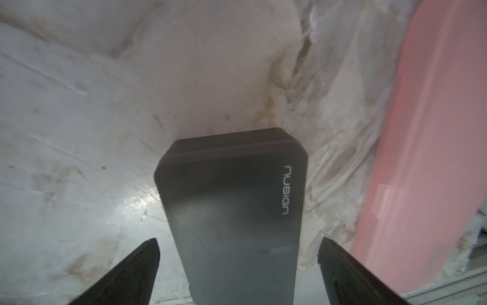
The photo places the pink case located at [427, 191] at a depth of 11 cm.
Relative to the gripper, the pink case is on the right.
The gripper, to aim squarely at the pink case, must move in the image up.
